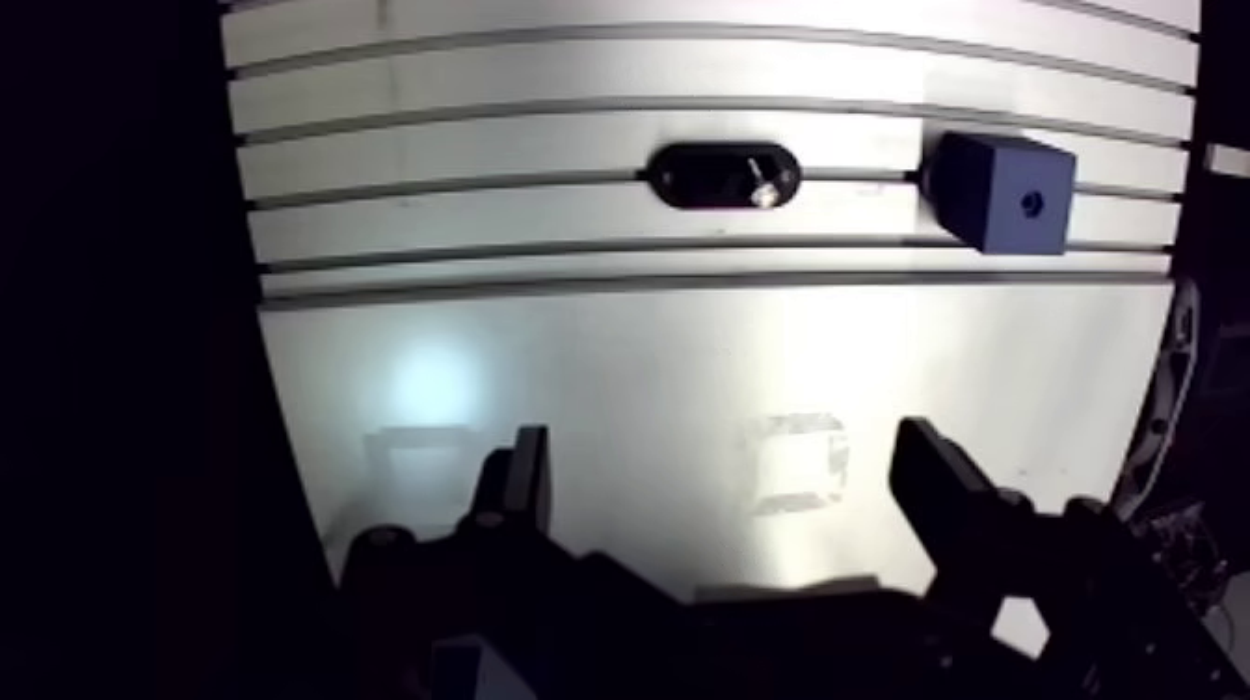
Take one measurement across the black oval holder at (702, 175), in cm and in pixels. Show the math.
True span ≈ 4.6 cm
Opposite edges: (720, 142), (720, 209)
Apparent span = 209 − 142 = 67 px
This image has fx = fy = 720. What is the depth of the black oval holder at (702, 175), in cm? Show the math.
Depth = focal length × true span / apparent span = 720 × 4.6 / 67 = 49.4 cm
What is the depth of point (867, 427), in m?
0.559
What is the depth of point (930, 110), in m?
0.460
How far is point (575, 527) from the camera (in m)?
0.591
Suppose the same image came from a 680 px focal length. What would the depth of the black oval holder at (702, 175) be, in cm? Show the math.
Depth = focal length × true span / apparent span = 680 × 4.6 / 67 = 46.7 cm
